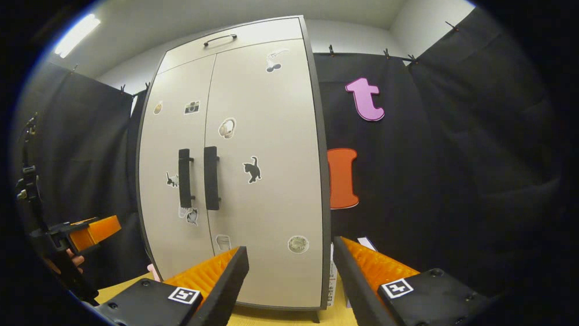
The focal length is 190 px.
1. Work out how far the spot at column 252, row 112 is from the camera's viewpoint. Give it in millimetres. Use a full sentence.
From the viewpoint of this photo, the spot at column 252, row 112 is 364 millimeters away.
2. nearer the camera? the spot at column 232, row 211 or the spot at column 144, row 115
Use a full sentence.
Weighing the spot at column 232, row 211 against the spot at column 144, row 115 for camera distance, the nearer is the spot at column 232, row 211.
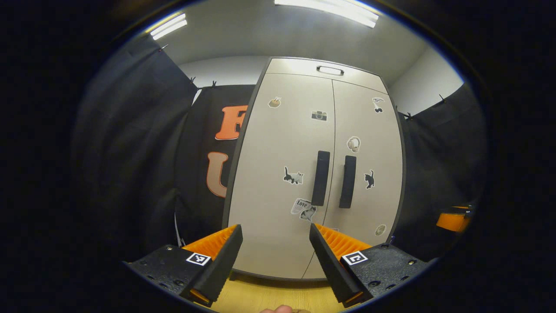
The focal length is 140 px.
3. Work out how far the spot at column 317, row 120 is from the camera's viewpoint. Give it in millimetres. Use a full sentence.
From the viewpoint of this photo, the spot at column 317, row 120 is 372 millimeters away.
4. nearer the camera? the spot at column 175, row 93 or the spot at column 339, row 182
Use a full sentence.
Weighing the spot at column 175, row 93 against the spot at column 339, row 182 for camera distance, the nearer is the spot at column 339, row 182.
